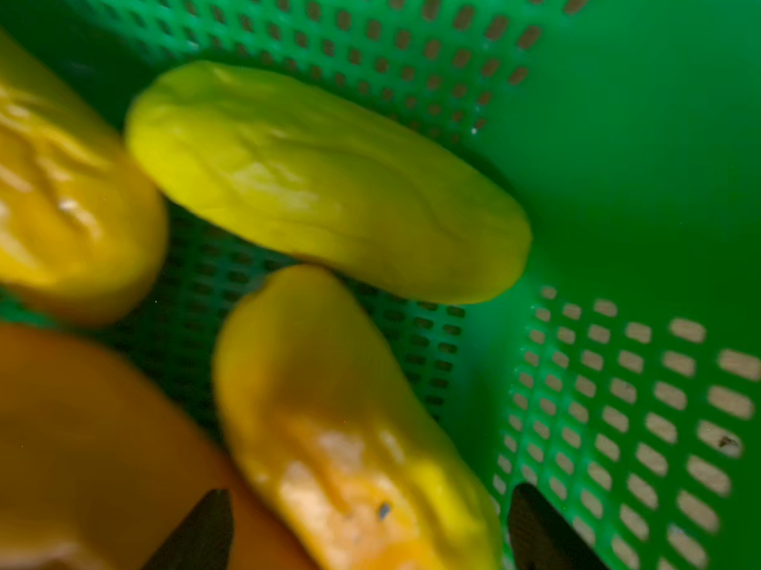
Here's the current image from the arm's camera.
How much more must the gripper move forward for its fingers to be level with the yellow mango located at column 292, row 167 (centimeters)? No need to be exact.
6 centimeters

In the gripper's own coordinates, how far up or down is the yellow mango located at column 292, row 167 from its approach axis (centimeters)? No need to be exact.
Up 6 centimeters

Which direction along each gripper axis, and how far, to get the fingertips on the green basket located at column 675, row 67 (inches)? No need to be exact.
Right 2 inches; up 3 inches; forward 1 inch

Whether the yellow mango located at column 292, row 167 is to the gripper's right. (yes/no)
No

